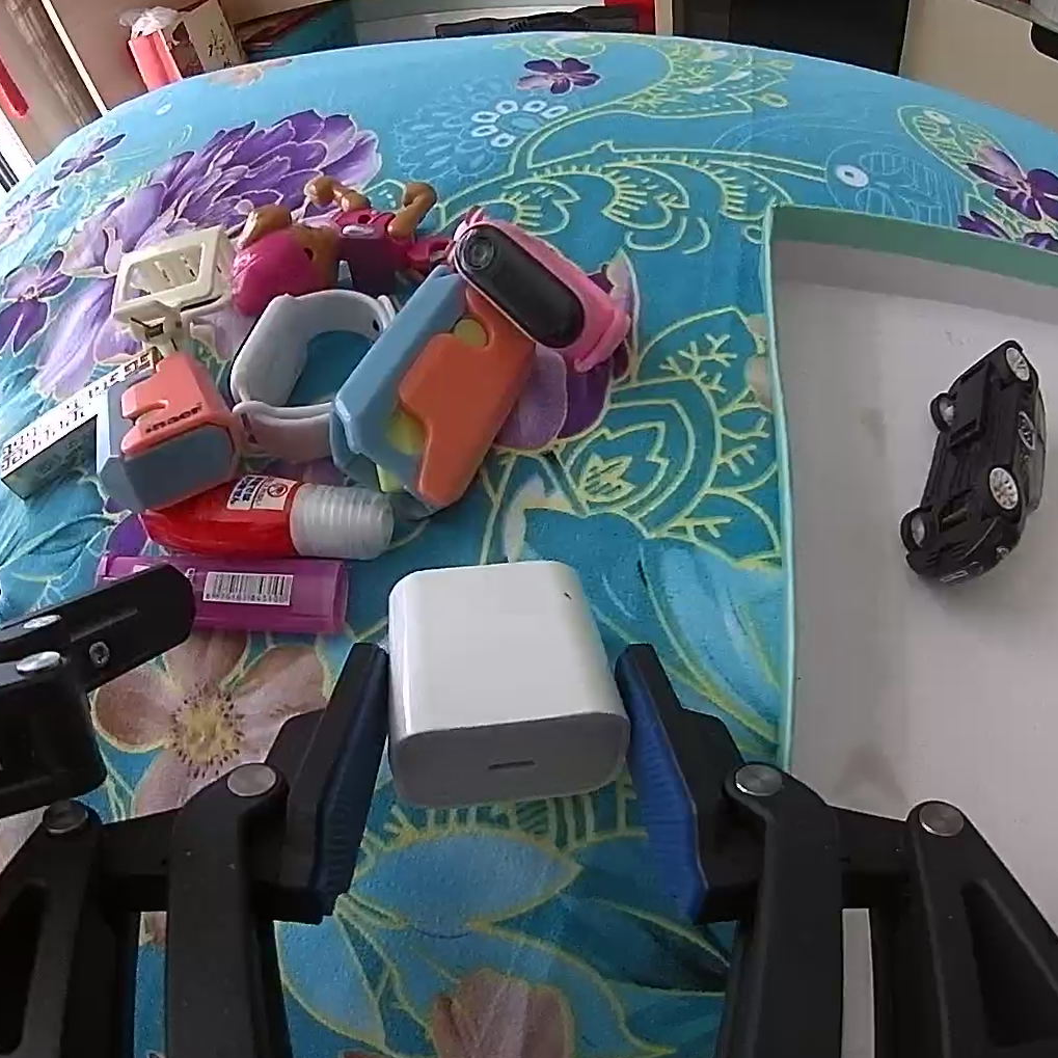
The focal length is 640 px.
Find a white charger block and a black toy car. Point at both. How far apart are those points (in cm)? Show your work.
White charger block: pixel (502, 685), depth ≈ 10.5 cm
Black toy car: pixel (980, 493), depth ≈ 11.0 cm
Offset across the image ≈ 11.0 cm
Depth offset = 11.0 - 10.5 = 0.5 cm
Distance = sqrt(offset across the image^2 + depth offset^2) = sqrt(11.0^2 + 0.5^2) = 11.0 cm
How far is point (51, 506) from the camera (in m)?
0.195
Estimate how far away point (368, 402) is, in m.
0.155
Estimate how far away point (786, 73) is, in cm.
26.0
